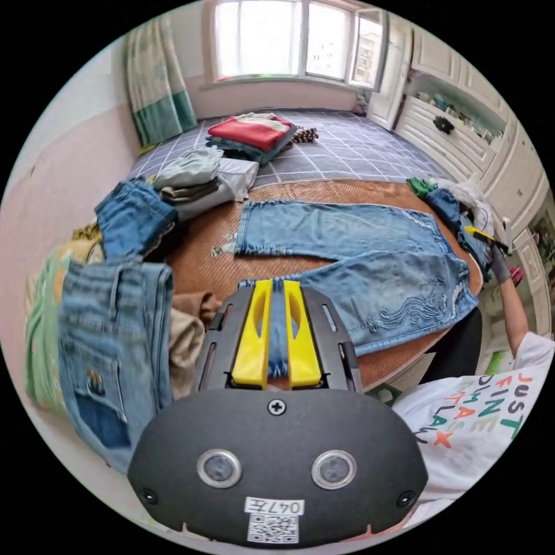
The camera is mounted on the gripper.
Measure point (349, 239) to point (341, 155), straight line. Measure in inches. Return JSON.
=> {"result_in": 40.8}
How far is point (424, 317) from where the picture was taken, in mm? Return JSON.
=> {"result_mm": 513}
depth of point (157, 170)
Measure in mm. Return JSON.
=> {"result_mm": 1046}
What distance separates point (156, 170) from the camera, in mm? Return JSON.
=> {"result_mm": 1042}
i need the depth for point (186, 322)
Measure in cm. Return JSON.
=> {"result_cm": 34.9}
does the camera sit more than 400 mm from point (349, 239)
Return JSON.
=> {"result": true}
